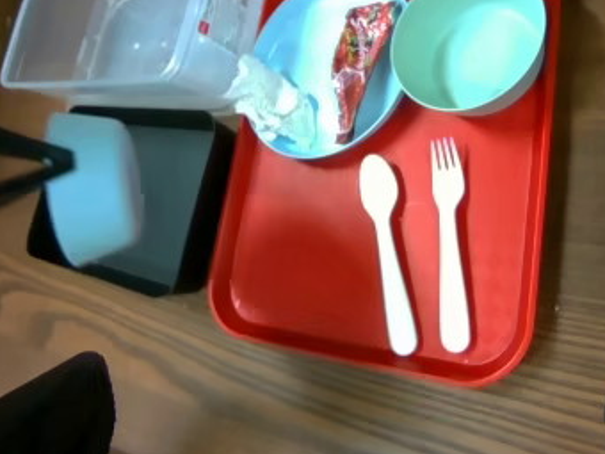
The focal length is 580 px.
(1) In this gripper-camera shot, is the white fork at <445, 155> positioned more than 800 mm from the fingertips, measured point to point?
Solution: No.
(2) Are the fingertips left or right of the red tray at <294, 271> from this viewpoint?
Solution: right
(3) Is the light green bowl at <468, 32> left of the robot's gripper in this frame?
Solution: No.
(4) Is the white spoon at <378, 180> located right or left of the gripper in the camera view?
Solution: right
